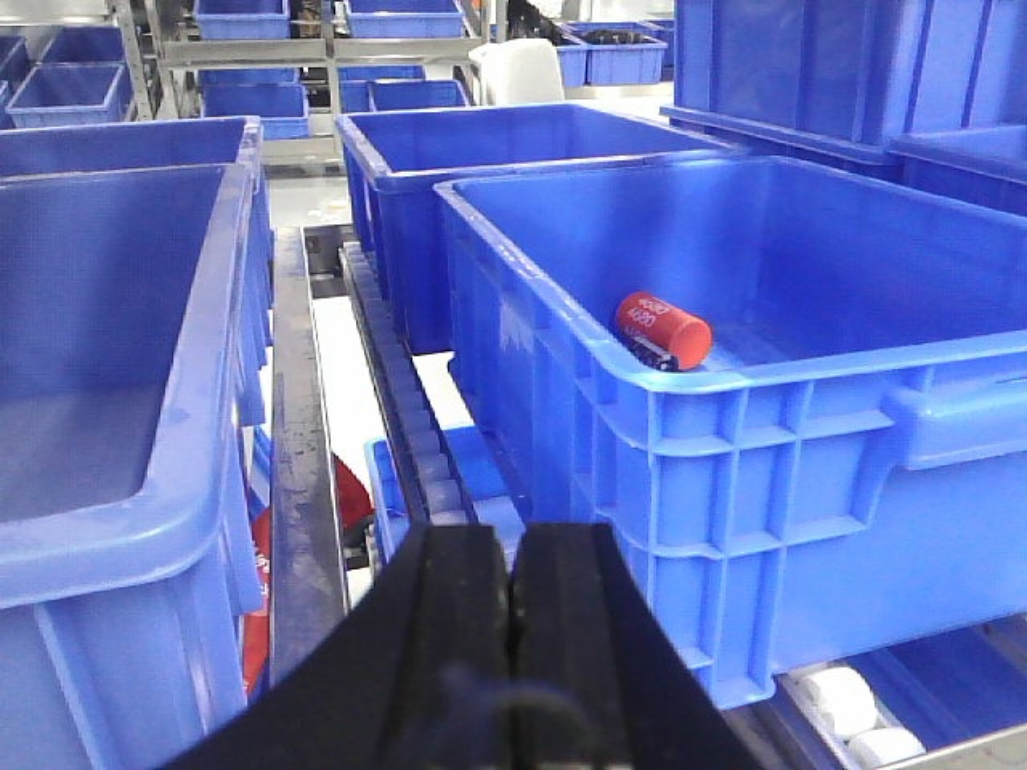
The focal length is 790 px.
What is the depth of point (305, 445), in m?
0.51
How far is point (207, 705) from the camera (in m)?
0.24
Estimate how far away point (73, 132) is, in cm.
85.0
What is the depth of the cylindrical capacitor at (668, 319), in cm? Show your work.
Physical span: about 3.5 cm
Edge pixels: (655, 343), (676, 307)
Span in pixels = sqrt((676 - 655)^2 + (343 - 307)^2) = 42 px
Distance from the camera = focal length * physical span / span in pixels = 790 * 3.5 / 42 = 65.8 cm
